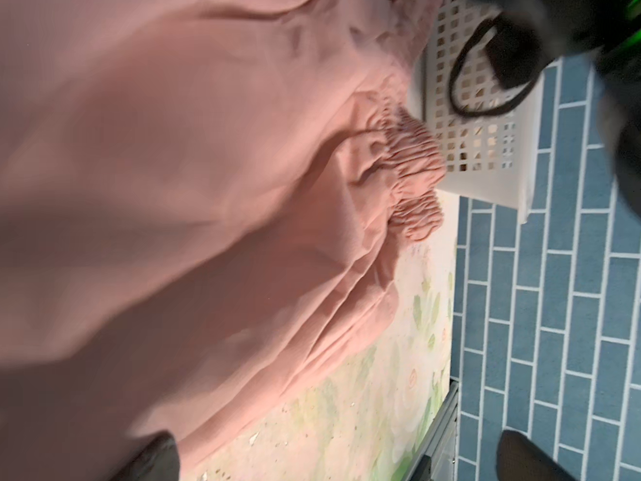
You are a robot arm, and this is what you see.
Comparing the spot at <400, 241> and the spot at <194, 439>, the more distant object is the spot at <400, 241>.
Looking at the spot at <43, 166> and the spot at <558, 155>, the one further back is the spot at <558, 155>.
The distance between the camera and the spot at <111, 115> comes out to 10.2 cm.
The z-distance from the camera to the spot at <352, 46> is 15.1 cm.
